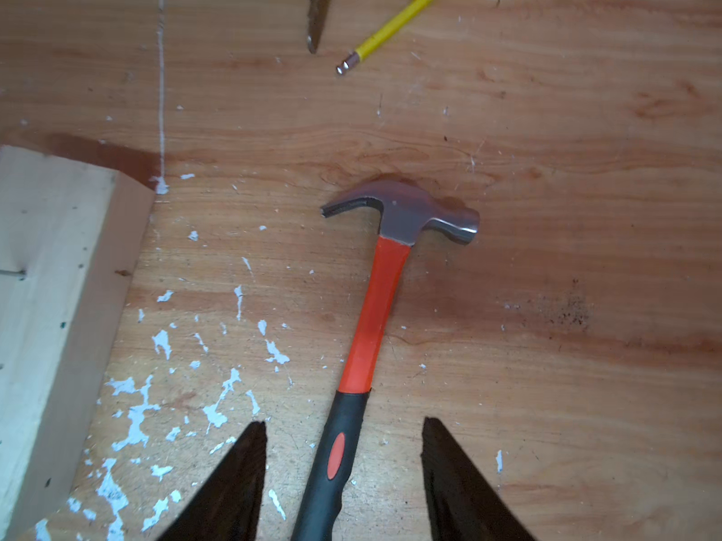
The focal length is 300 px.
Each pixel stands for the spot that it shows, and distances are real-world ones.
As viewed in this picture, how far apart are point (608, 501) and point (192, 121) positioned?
1.265ft

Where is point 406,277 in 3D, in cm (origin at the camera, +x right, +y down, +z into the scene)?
(3.2, 0.5, 22.2)

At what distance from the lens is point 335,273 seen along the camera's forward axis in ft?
0.719

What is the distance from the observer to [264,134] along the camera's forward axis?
0.228 meters

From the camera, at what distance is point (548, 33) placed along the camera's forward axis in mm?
250

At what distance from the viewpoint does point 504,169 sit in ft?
0.770

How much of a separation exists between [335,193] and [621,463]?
261mm

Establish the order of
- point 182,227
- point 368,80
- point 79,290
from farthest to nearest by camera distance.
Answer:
point 368,80 > point 182,227 > point 79,290

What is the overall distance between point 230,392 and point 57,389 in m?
0.095

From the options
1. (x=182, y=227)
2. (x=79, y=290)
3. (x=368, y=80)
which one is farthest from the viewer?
(x=368, y=80)

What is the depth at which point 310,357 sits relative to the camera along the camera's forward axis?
0.694ft

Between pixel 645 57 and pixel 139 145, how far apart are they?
1.330 ft

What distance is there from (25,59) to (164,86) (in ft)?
0.380

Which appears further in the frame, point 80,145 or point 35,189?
point 80,145

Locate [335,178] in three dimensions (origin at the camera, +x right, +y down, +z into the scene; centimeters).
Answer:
(-2.0, -6.5, 22.7)

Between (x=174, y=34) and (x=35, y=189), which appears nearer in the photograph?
(x=35, y=189)

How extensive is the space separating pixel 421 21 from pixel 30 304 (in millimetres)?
329

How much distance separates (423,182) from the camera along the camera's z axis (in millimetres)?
230

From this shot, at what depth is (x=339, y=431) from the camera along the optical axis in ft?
0.632

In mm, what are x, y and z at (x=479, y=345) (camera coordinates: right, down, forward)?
(82, 49, 219)

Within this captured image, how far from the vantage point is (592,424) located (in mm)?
217

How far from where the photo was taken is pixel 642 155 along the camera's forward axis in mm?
241
